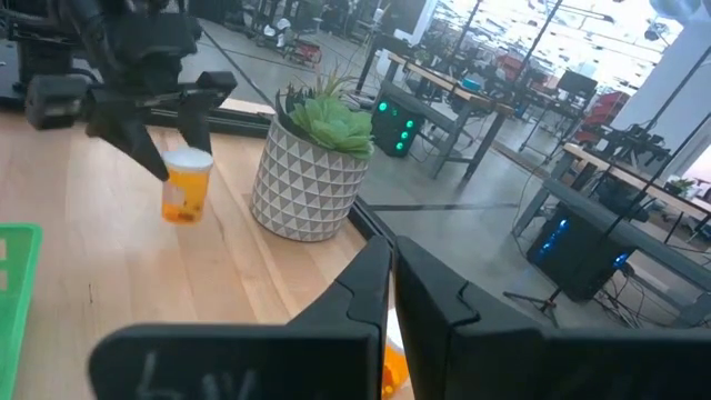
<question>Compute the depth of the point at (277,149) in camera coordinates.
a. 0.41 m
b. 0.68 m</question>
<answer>a.</answer>
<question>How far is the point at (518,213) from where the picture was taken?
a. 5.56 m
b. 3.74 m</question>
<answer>b.</answer>
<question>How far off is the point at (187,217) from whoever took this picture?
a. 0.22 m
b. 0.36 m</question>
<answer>b.</answer>
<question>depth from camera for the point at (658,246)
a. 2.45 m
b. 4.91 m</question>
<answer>a.</answer>
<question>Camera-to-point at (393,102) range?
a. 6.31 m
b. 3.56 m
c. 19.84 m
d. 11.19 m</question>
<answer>b.</answer>
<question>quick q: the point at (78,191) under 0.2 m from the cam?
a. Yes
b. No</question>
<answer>b.</answer>
